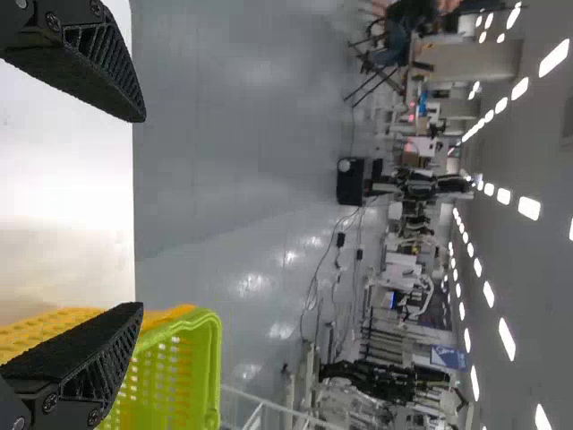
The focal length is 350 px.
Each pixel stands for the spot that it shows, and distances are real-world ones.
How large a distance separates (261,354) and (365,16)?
4.439m

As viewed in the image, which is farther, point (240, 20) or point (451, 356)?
point (451, 356)

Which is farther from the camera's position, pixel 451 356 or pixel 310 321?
pixel 451 356

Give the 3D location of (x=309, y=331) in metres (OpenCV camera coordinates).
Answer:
(0.266, 1.352, 3.978)

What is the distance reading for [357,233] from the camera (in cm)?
597.7

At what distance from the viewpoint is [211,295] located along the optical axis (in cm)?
206.5

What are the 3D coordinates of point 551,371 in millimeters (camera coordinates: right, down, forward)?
(3187, 1921, 4187)

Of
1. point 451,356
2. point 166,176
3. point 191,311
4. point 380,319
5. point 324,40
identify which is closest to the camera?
point 191,311

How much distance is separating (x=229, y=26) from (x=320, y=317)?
3449 mm

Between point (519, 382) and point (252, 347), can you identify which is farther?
point (519, 382)

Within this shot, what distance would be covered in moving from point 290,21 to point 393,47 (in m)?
1.902

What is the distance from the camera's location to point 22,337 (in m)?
0.342

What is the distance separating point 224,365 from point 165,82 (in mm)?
1741

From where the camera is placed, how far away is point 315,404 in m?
4.099

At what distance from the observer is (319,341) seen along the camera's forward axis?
443.8 cm

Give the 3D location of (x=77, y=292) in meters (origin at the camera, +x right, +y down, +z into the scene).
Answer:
(-0.279, 0.108, 0.467)

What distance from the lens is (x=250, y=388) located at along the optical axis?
8.836 ft

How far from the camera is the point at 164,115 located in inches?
61.66

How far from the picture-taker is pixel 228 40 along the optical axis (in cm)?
195.9

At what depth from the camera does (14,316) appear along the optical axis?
40.0 centimetres

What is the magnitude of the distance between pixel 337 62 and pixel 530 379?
15.991ft

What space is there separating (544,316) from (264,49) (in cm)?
479.3

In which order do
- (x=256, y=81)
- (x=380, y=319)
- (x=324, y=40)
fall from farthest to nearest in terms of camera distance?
(x=380, y=319)
(x=324, y=40)
(x=256, y=81)
